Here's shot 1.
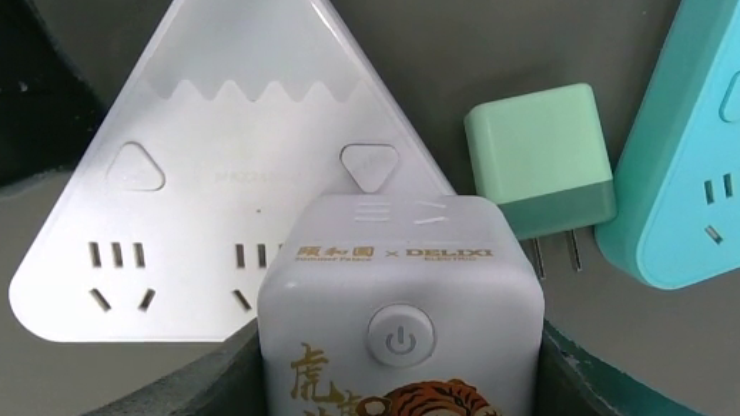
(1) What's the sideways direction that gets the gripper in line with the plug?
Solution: right
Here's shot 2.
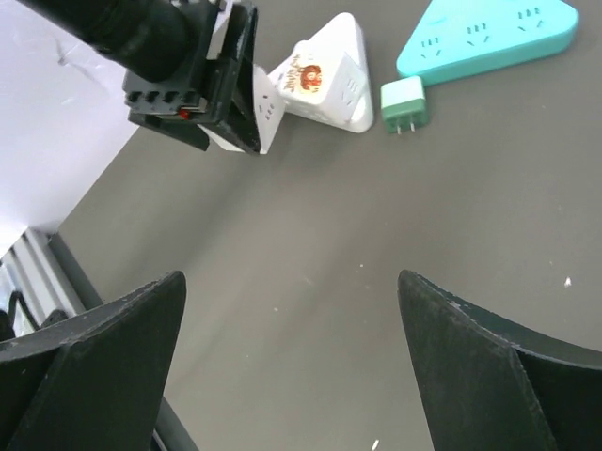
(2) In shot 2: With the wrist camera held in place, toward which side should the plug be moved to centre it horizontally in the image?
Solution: left
